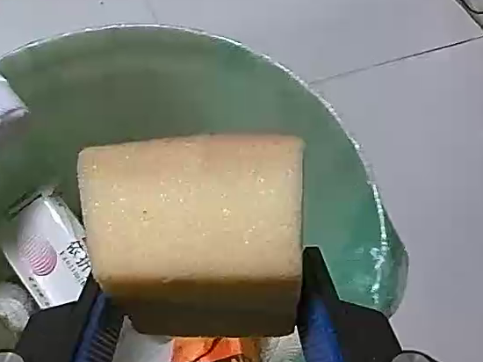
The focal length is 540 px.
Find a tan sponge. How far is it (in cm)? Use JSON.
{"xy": [192, 226], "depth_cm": 9.1}
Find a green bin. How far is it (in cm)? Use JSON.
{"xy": [114, 83], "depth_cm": 29.1}
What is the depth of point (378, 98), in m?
1.184
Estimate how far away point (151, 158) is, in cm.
9.8
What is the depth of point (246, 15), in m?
1.371
